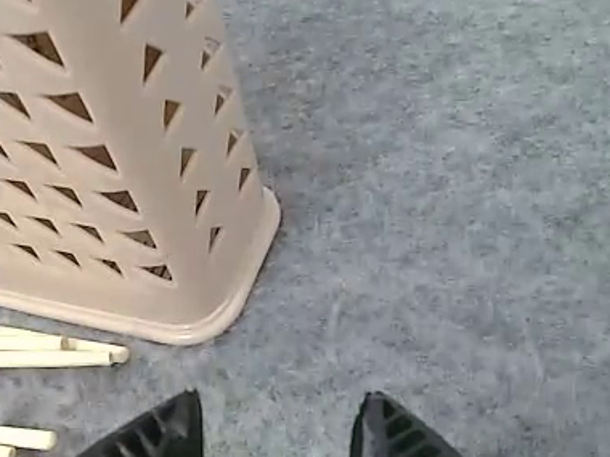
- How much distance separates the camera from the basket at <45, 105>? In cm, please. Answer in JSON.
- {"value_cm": 16.3}
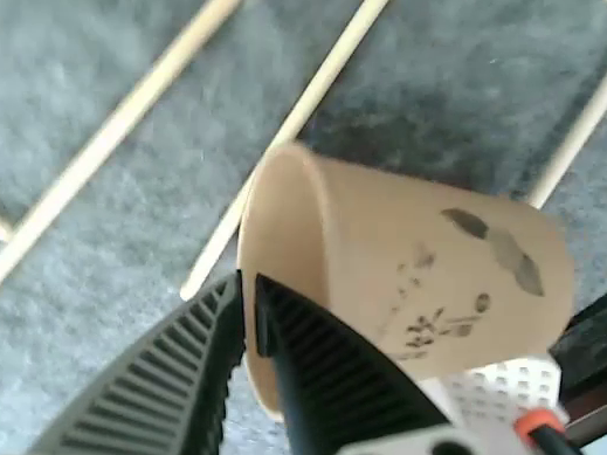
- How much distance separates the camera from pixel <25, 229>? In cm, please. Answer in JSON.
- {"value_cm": 18.4}
